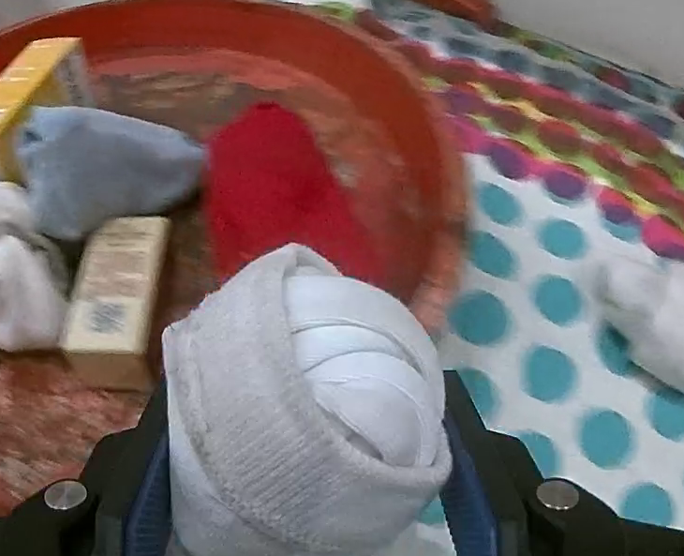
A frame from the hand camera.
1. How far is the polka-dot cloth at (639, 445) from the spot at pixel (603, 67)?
About 26.2 cm
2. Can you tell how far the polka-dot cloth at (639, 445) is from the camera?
About 19.2 cm
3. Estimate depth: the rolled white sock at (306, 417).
About 8.1 cm
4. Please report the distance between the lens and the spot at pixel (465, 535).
About 8.6 cm
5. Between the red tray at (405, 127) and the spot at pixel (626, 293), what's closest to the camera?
The spot at pixel (626, 293)
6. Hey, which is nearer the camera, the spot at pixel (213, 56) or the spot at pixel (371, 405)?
The spot at pixel (371, 405)
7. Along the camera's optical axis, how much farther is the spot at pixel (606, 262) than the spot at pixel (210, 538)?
About 13.8 cm
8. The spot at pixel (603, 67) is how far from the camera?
About 34.3 cm
